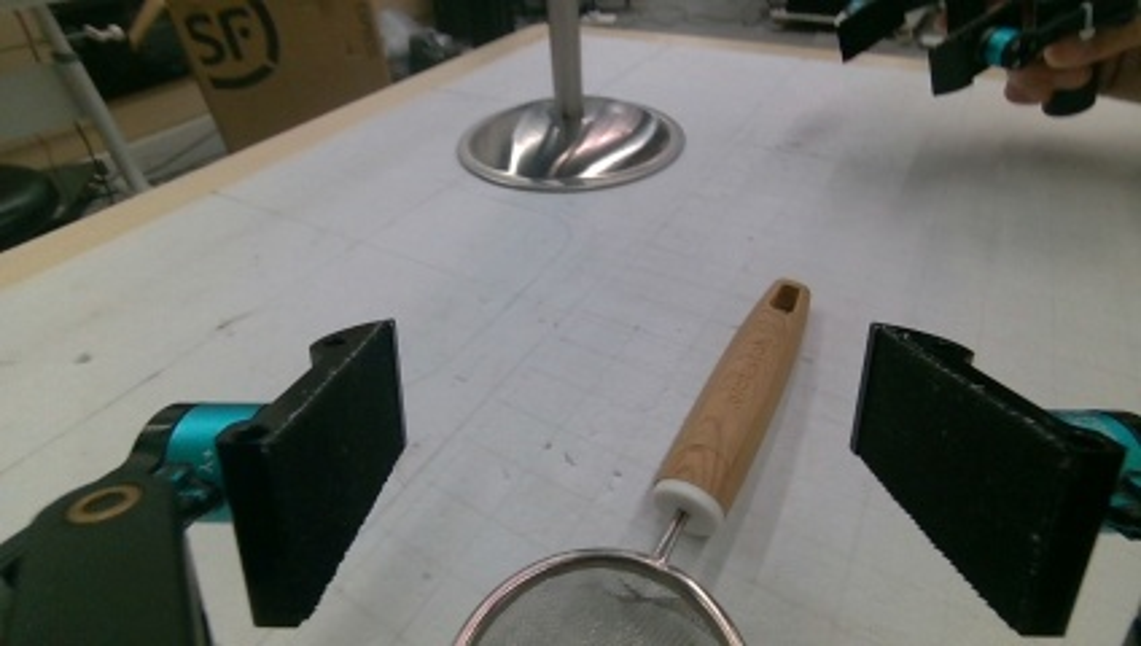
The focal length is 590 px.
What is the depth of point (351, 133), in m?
0.418
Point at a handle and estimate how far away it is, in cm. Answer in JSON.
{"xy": [722, 432], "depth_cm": 16.8}
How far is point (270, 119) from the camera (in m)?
1.676
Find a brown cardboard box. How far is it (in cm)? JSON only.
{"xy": [286, 55], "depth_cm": 161.4}
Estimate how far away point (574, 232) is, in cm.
29.7
